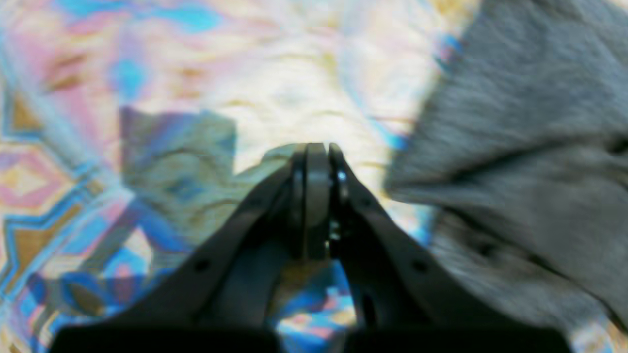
[INFO] the surface at [618, 335] or the t-shirt at [533, 146] farther away: The surface at [618, 335].
[INFO] far object the surface at [15, 283] vs the surface at [577, 261]: The surface at [577, 261].
[INFO] the surface at [112, 118] depth value: 11cm.
[INFO] measured depth of the surface at [350, 12]: 11cm.
[INFO] the surface at [140, 160] depth value: 11cm.
[INFO] point-to-point distance the surface at [15, 283]–the t-shirt at [533, 146]: 25cm.
